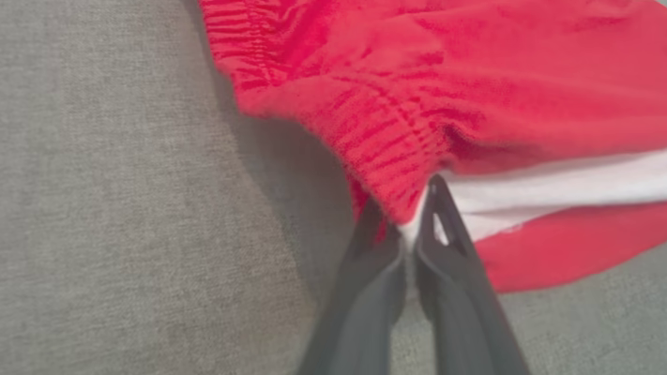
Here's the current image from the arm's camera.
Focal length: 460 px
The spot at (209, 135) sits 17 centimeters from the camera.
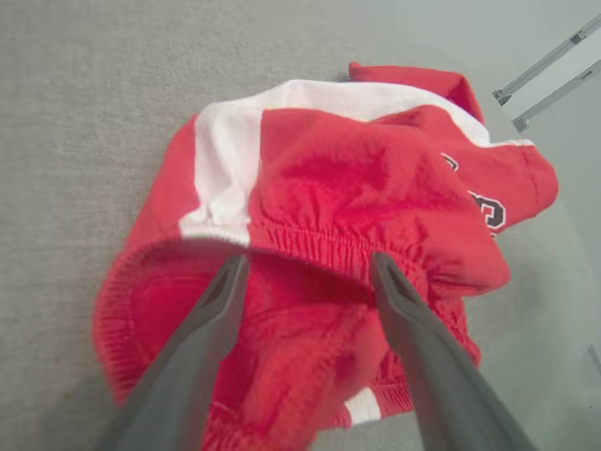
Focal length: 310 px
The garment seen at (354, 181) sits 13 centimeters from the camera.
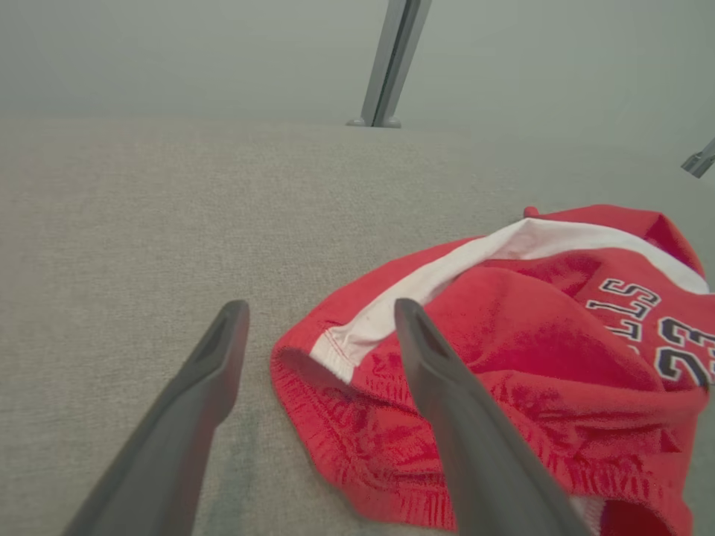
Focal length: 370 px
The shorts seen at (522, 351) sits 17 centimeters from the camera.
